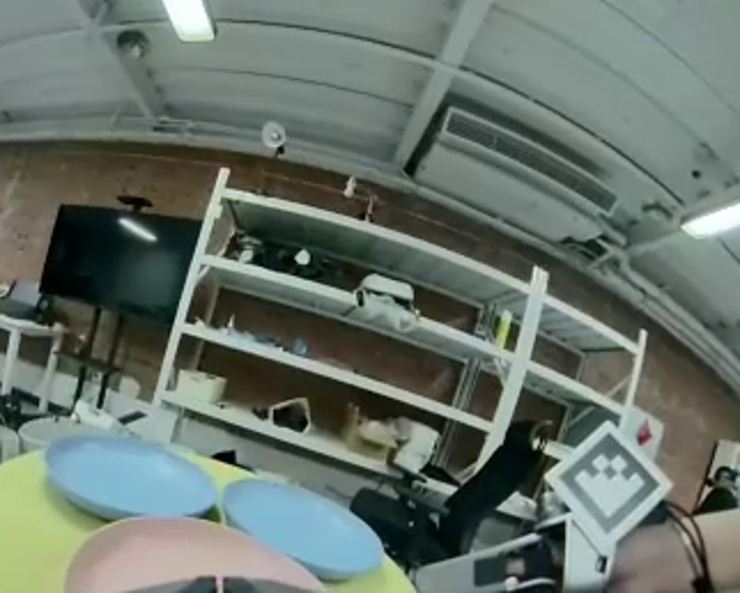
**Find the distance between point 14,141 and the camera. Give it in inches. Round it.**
approximately 92 in

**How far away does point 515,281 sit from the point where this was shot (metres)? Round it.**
approximately 2.24 m

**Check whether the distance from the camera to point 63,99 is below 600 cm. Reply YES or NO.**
YES

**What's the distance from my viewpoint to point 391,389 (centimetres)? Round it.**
approximately 194 cm

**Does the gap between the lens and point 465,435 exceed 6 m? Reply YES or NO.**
NO

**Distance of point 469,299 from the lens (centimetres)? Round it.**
approximately 279 cm

